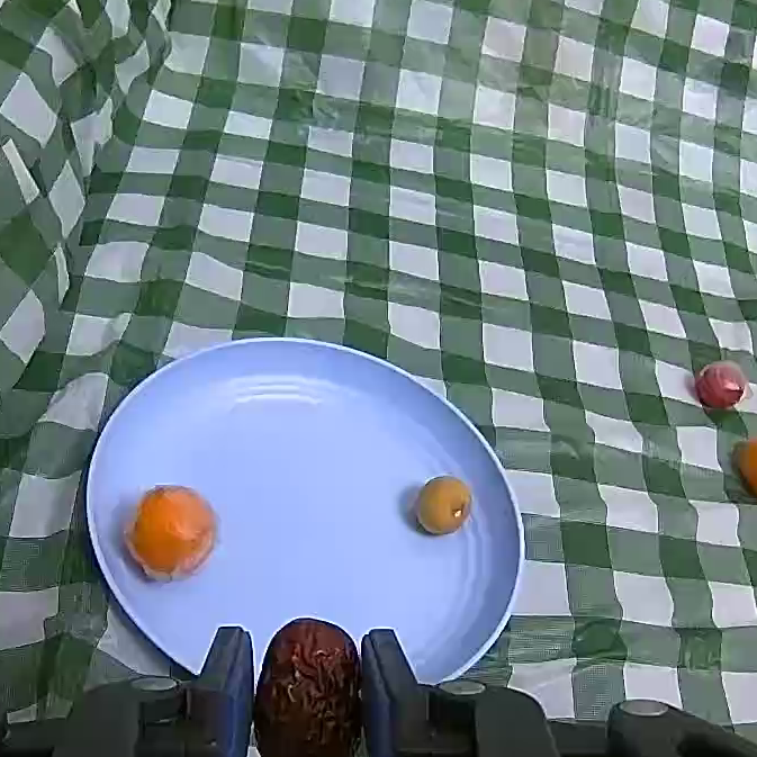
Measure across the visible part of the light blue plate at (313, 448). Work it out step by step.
Real size ≈ 20.1 cm
Edges: (85, 496), (519, 519)
Size in pixels = √((519 − 85)² + (519 − 496)²) = 435 px
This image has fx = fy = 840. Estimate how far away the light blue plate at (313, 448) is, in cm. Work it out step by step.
Distance = focal length × real size / size in pixels = 840 × 20.1 / 435 = 38.8 cm
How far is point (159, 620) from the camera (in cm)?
33.4
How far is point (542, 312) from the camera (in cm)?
52.9
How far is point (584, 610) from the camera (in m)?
0.390
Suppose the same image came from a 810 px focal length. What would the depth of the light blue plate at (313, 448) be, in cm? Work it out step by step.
Distance = focal length × real size / size in pixels = 810 × 20.1 / 435 = 37.4 cm
